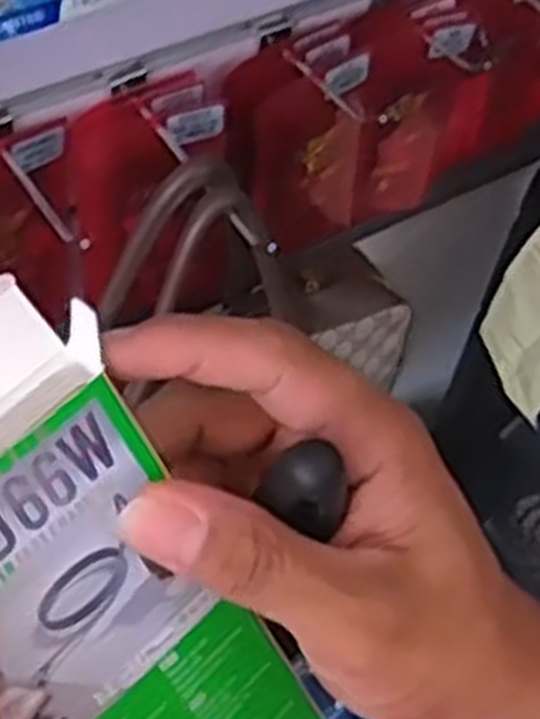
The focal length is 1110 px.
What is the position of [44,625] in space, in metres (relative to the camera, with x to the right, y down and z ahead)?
(-0.055, 0.064, 0.274)

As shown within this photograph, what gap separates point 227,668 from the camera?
1.020ft

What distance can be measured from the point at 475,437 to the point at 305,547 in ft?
2.59

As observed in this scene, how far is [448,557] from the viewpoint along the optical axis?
0.30 m

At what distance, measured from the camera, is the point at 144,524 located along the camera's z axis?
0.897 feet

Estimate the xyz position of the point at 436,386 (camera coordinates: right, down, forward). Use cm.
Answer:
(17.7, 2.7, 120.5)

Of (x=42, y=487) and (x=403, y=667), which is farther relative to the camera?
(x=403, y=667)

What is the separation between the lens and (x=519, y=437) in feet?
3.13

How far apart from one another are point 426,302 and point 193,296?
469mm

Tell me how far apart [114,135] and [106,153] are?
0.53 inches

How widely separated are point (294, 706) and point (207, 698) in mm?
32

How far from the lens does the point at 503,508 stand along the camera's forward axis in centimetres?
107.0

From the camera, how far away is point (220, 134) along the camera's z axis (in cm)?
64.2

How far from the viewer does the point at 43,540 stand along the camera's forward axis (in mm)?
267

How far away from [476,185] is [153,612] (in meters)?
0.82

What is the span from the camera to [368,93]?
72.8 cm

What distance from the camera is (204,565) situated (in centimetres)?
27.6

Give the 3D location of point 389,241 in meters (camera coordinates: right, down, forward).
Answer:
(0.125, -0.125, 1.167)

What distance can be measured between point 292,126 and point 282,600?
0.46 metres
